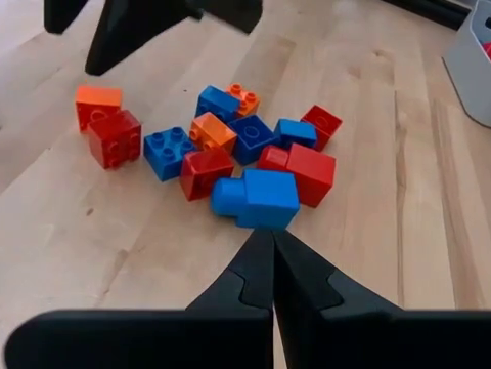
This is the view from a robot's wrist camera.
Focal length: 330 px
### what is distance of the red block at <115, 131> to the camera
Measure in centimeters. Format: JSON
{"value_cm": 22.8}

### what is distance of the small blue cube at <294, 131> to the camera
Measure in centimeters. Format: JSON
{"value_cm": 27.3}

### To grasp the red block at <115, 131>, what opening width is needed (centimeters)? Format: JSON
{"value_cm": 3.8}

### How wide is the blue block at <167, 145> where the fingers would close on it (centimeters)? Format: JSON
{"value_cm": 3.5}

